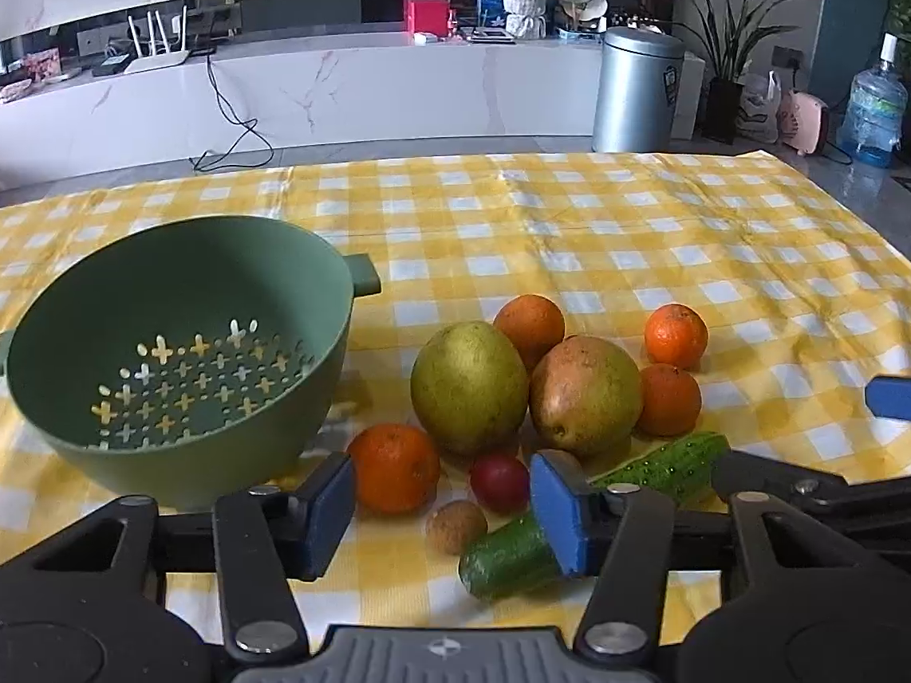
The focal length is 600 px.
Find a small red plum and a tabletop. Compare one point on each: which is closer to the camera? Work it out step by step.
Small red plum: pixel (499, 481), depth ≈ 28.8 cm
Tabletop: pixel (720, 236), depth ≈ 53.3 cm
Compare the depths: 28.8 < 53.3
Closer: small red plum
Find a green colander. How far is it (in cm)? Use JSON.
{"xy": [178, 363], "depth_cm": 37.4}
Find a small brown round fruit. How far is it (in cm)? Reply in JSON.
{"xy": [456, 528], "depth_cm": 26.4}
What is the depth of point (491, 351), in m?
0.303
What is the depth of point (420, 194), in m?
0.580
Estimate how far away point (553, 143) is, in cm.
182.4
